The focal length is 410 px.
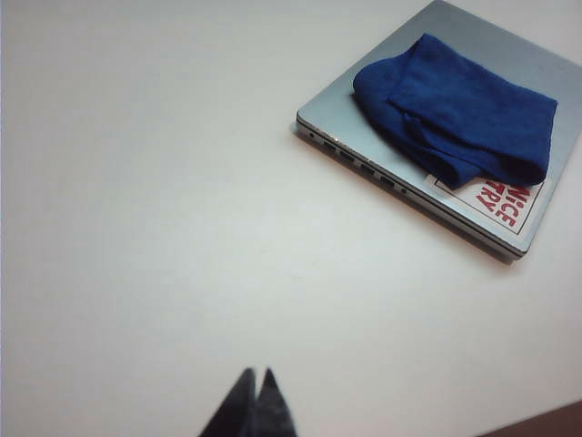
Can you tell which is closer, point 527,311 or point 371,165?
point 527,311

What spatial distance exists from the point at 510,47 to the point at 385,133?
0.842 feet

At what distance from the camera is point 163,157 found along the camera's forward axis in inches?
14.14

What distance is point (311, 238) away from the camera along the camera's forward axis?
32.9 centimetres

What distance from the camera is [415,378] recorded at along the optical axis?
27.5 centimetres

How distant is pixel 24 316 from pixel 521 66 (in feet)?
1.803

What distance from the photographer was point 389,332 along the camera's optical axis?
291 mm

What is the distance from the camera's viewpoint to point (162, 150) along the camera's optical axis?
363 mm

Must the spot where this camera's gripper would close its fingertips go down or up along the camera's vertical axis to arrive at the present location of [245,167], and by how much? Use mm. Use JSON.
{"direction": "up", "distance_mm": 84}

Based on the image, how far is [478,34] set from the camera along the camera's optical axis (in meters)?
0.521

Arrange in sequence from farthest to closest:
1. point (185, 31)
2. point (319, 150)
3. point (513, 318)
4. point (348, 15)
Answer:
1. point (348, 15)
2. point (185, 31)
3. point (319, 150)
4. point (513, 318)

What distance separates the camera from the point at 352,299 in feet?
0.994

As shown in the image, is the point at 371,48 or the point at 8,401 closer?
the point at 8,401

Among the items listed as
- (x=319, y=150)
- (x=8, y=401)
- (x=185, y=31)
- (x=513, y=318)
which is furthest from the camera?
(x=185, y=31)

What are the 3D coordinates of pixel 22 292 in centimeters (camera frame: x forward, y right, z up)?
(27.4, -18.3, -4.8)

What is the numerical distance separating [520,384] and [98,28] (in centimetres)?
52.5

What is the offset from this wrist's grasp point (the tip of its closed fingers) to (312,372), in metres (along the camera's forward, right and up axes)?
(0.173, 0.018, -0.061)

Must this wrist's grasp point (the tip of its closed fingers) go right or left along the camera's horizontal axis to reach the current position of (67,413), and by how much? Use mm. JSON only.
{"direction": "left", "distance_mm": 123}

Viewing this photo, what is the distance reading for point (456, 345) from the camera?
29.3cm

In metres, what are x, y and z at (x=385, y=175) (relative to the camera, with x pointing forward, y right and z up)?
(0.360, 0.075, 0.039)

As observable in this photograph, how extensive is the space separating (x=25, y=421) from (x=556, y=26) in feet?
2.515

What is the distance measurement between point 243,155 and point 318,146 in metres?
0.073

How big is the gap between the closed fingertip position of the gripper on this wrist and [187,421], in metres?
0.177

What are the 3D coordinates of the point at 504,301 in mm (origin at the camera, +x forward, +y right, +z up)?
(319, 158, -63)

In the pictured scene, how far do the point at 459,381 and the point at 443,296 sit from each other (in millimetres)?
62

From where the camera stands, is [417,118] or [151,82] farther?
[151,82]

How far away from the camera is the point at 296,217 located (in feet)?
1.115
